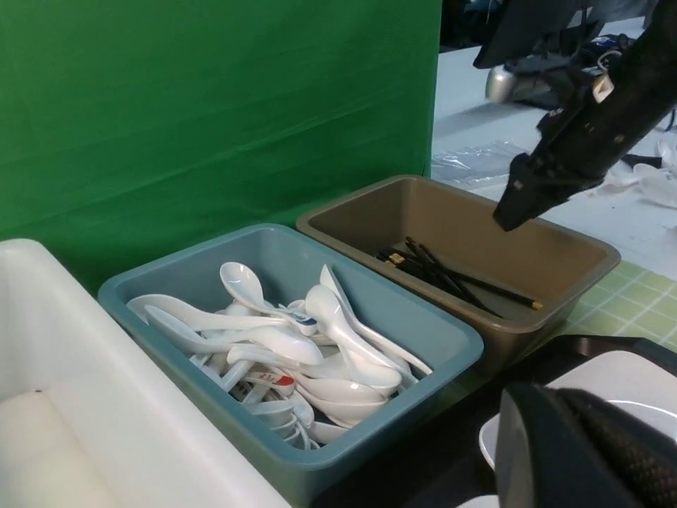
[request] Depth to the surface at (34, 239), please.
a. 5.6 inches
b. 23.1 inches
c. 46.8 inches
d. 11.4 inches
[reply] b
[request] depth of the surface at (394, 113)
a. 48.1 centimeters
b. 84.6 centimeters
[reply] b
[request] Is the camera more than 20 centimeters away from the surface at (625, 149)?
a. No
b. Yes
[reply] b
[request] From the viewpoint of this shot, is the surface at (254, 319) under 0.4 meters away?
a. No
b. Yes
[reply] a
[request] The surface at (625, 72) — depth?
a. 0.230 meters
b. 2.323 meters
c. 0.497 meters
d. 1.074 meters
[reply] c
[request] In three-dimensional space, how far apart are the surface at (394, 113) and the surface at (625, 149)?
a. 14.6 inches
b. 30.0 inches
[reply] a
